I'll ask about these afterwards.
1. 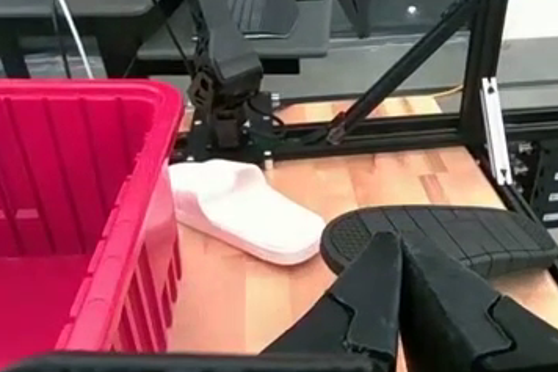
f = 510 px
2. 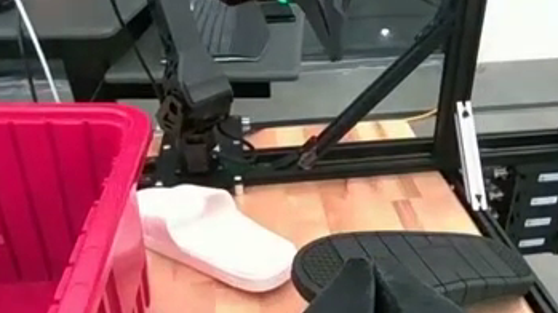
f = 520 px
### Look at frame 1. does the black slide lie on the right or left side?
right

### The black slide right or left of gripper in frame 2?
right

